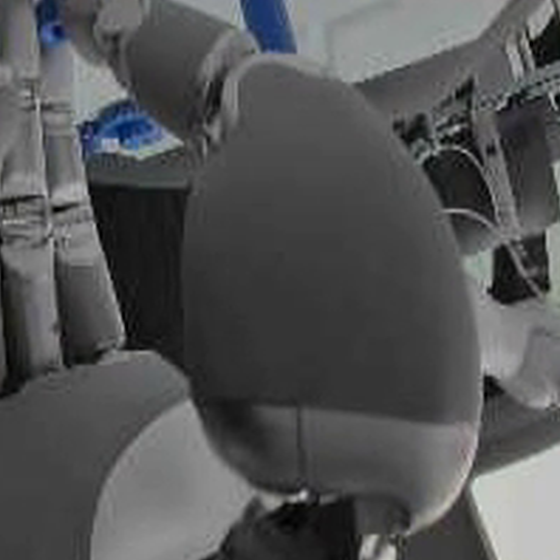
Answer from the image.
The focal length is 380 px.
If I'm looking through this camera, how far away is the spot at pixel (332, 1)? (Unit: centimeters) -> Roughly 19.0 centimeters
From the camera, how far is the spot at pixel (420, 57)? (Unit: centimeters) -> Roughly 35.2 centimeters
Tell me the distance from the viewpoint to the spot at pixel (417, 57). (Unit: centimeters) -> Roughly 34.6 centimeters
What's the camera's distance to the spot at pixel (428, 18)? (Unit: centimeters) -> Roughly 24.7 centimeters
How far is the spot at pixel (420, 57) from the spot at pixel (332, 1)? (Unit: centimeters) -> Roughly 20.1 centimeters
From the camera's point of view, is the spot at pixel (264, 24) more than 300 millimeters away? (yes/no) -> No
